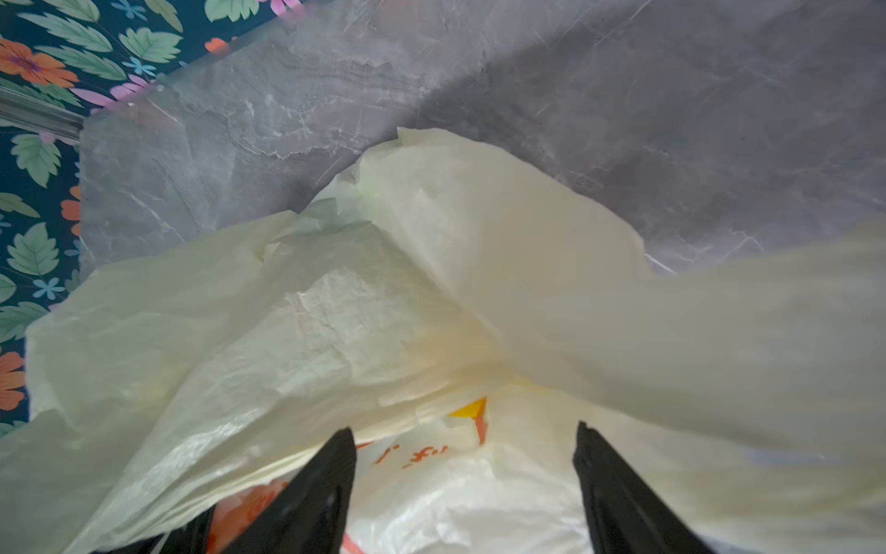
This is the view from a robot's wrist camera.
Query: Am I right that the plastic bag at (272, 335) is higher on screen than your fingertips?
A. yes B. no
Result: A. yes
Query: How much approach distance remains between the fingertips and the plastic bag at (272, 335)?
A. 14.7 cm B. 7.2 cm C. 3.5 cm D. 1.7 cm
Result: B. 7.2 cm
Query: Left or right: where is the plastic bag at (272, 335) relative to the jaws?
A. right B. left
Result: B. left
